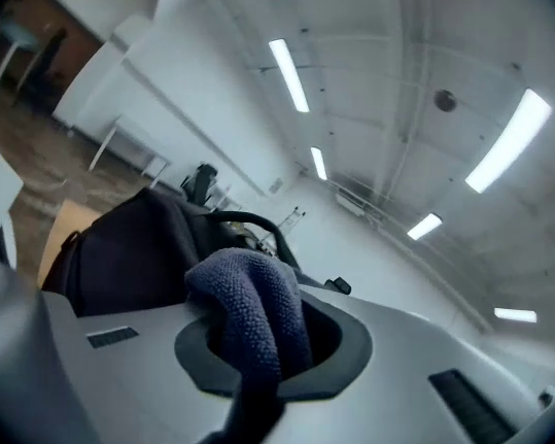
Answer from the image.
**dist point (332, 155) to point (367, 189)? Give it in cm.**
Close to 136.9 centimetres.

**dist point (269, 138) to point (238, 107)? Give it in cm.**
Close to 124.6 centimetres.

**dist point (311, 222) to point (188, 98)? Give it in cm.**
Close to 463.2 centimetres.

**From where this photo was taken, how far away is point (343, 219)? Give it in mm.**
Depth: 4682 millimetres.

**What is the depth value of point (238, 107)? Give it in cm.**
Estimated at 285.3 centimetres.

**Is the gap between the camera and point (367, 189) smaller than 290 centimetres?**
no

